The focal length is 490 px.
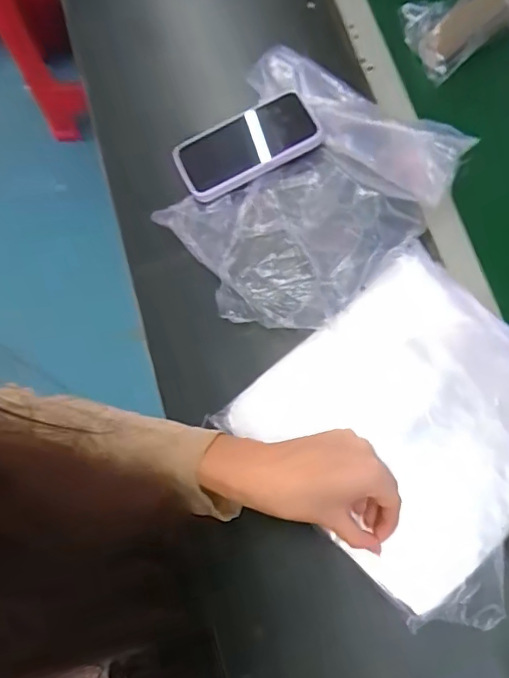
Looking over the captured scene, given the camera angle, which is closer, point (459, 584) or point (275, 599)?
point (459, 584)

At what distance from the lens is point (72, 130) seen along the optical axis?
1.683 meters

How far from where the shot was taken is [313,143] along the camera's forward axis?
0.567 metres

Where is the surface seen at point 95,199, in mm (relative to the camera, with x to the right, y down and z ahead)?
(-462, -389, 1819)

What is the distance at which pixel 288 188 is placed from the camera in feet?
1.833

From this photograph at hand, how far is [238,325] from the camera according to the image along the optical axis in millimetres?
517

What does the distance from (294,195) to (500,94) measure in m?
0.273

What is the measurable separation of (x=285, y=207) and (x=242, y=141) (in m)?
0.110

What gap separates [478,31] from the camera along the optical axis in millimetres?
580

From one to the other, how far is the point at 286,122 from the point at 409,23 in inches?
7.18

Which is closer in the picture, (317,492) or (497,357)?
(317,492)

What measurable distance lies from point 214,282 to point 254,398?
0.138 meters

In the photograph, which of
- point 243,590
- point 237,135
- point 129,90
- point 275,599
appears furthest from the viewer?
point 129,90

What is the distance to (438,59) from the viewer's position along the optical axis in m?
0.570

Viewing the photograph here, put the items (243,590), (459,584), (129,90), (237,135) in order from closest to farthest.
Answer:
(459,584), (243,590), (237,135), (129,90)

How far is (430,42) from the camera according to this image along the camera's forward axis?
0.569 m

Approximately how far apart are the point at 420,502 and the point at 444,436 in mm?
60

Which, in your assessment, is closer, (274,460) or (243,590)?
(274,460)

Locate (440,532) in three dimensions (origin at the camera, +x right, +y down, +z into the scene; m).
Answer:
(0.159, 0.167, 0.374)

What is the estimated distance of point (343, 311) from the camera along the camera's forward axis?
0.469m

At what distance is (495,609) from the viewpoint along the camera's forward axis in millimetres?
324

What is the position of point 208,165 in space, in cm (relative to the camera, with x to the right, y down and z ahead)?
(-3.9, -17.6, 62.4)

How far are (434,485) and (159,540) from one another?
0.223 metres
